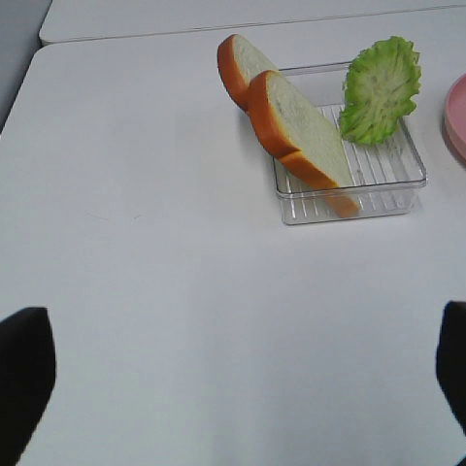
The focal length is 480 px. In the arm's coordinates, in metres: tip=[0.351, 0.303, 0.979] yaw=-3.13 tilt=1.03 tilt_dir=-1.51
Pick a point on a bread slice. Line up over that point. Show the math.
Bread slice: at (311, 136)
Spot straight below the gripper: below the image
Error right in the image: about 0.051 m
Error up in the image: about 0.276 m
Image right, in the arm's axes = (cos(yaw), sin(yaw)) = (cos(-3.13), sin(-3.13)) = (-1.000, -0.012)
Image up, in the arm's axes = (-sin(yaw), cos(yaw)) = (0.012, -1.000)
Move = error right * image right + error up * image up = 0.051 * (-1.000, -0.012) + 0.276 * (0.012, -1.000) = (-0.048, -0.277) m
Goal = tip + move = (0.351, 0.303) + (-0.048, -0.277) = (0.303, 0.026) m
Distance to move = sqrt((-0.048)^2 + (-0.277)^2) = 0.281 m
Lined up before moving (within 0.02 m)? 0.281 >= 0.02, so no
